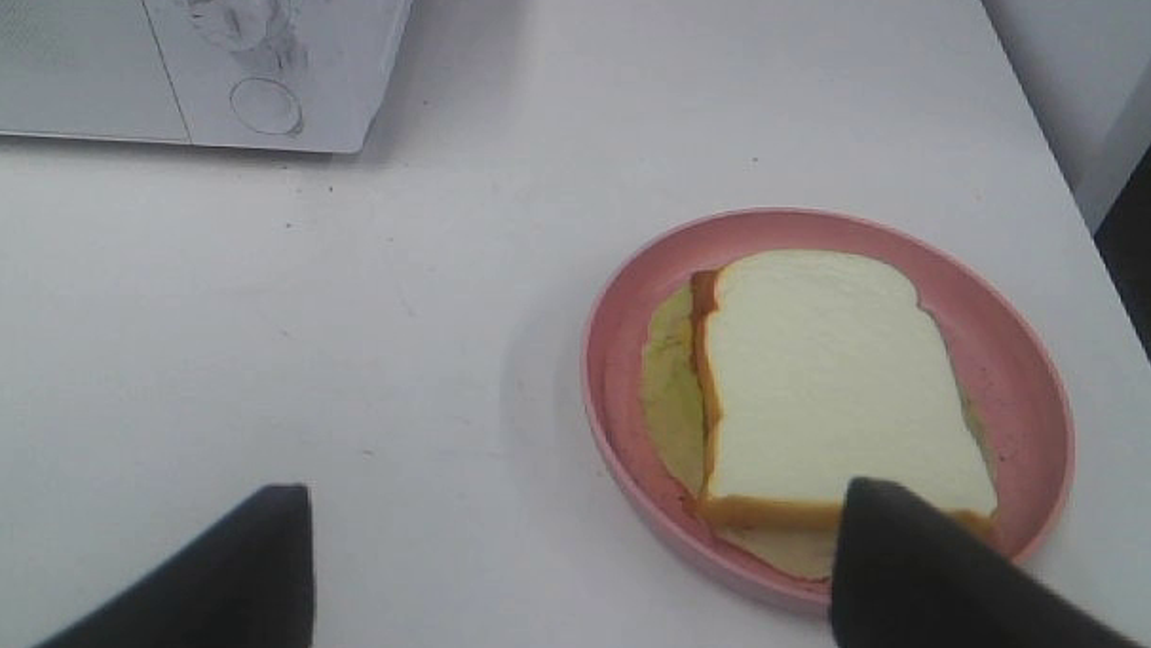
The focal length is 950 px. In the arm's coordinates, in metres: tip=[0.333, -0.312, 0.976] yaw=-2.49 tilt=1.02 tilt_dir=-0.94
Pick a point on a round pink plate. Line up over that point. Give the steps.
Round pink plate: pixel (631, 293)
Where the gripper would land: below the image
Error right in the image: about 0.042 m
Error up in the image: about 0.228 m
Image right, in the arm's axes = (cos(yaw), sin(yaw)) = (cos(-2.49), sin(-2.49)) = (-0.795, -0.606)
Image up, in the arm's axes = (-sin(yaw), cos(yaw)) = (0.606, -0.795)
Move = error right * image right + error up * image up = 0.042 * (-0.795, -0.606) + 0.228 * (0.606, -0.795) = (0.105, -0.207) m
Goal = tip + move = (0.333, -0.312) + (0.105, -0.207) = (0.438, -0.519) m
Distance to move = sqrt(0.105^2 + (-0.207)^2) = 0.232 m
Lined up to begin with (within 0.02 m)? 0.232 >= 0.02, so no
